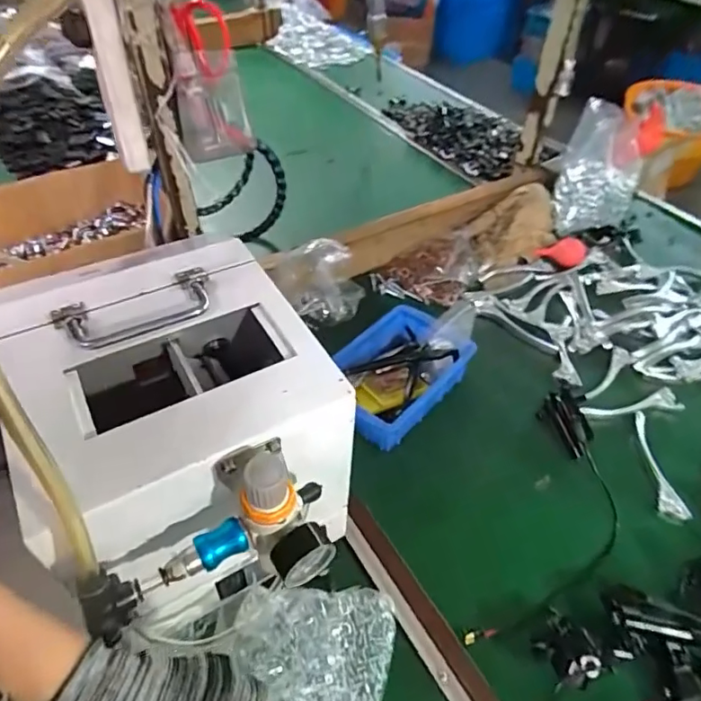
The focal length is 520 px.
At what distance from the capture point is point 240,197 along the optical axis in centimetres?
94.1

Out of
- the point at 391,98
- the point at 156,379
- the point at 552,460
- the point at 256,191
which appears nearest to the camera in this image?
the point at 156,379

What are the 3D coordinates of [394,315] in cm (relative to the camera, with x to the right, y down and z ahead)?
(6.4, -5.0, 74.9)

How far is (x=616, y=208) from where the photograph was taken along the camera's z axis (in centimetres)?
93.8

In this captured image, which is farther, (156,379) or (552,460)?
(552,460)

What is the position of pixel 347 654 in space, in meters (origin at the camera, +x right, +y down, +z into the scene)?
(-0.003, 0.288, 0.493)

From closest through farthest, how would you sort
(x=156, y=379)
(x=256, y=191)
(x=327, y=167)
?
(x=156, y=379)
(x=256, y=191)
(x=327, y=167)

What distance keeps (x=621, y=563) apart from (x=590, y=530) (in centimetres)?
4.3

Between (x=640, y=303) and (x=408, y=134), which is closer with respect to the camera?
(x=640, y=303)

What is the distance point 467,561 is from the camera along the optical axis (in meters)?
0.62

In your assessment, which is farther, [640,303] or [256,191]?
[256,191]

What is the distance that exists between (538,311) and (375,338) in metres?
0.28

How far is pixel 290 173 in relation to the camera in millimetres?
1095

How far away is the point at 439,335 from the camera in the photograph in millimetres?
721

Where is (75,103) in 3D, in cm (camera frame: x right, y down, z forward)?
(-64.8, -58.1, 122.8)

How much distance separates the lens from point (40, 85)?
4.182 feet

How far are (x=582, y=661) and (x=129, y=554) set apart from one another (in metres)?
0.38

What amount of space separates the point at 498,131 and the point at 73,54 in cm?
103.4

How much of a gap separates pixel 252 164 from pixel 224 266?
0.51m

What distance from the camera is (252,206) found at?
948mm

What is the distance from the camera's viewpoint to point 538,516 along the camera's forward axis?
614mm

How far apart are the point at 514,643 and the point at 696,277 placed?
0.73 metres

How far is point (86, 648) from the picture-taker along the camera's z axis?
290mm
